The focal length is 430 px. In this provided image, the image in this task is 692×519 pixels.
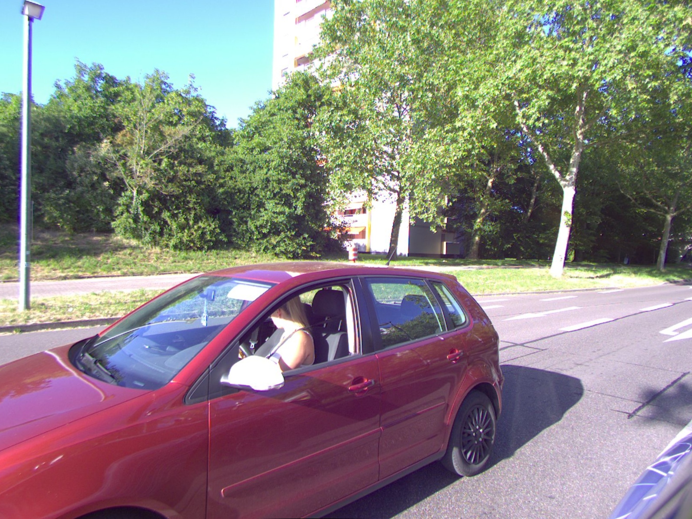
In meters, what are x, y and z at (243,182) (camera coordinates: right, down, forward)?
(-5.31, -3.84, 21.85)

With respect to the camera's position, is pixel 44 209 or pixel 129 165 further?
pixel 129 165

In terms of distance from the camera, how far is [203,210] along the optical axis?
20.4 meters

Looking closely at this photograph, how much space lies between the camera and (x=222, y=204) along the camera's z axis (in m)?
21.5

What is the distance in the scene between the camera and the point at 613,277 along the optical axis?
26.0 metres

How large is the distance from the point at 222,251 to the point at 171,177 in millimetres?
4438

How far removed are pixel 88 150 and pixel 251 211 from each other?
8.60 metres

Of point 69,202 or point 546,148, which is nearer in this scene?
point 69,202

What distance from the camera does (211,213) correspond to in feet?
78.1

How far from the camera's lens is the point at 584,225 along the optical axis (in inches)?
1774

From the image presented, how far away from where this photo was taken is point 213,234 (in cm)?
2041

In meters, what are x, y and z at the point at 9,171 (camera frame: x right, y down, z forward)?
(-14.12, -3.56, 17.04)

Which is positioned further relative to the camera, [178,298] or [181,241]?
[181,241]

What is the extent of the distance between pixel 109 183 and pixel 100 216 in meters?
1.64

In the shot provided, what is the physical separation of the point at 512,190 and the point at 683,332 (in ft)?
114

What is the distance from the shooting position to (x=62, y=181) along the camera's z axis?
711 inches

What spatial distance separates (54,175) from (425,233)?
3645 cm

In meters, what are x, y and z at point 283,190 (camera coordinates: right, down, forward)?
(-3.29, -3.45, 22.20)

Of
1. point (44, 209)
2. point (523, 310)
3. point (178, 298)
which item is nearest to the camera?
point (178, 298)

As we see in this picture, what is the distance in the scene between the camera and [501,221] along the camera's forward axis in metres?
39.8

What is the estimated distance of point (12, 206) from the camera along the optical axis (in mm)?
17134

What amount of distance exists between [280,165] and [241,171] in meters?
2.13

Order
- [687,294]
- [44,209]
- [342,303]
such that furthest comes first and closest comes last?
[687,294] → [44,209] → [342,303]
